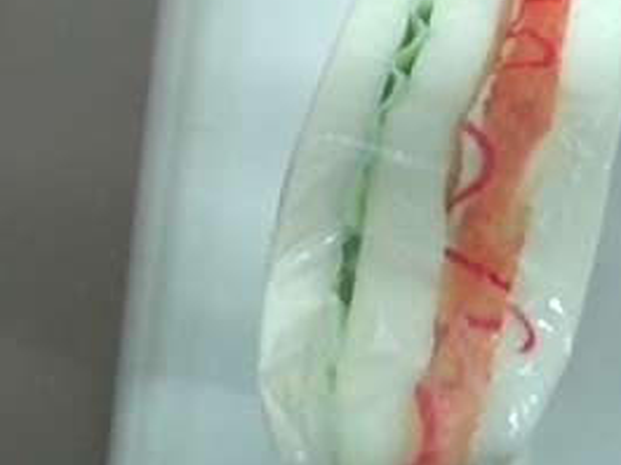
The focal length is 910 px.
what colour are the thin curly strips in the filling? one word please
red
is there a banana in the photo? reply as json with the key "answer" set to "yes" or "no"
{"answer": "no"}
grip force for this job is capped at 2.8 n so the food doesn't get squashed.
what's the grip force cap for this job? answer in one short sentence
the grip force cap is 2.8 n.
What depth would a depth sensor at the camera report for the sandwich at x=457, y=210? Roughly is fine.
0.13 m
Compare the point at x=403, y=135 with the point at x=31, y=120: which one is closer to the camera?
the point at x=403, y=135
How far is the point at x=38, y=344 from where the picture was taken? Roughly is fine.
0.33 m
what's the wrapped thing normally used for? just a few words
eating as a snack or light meal
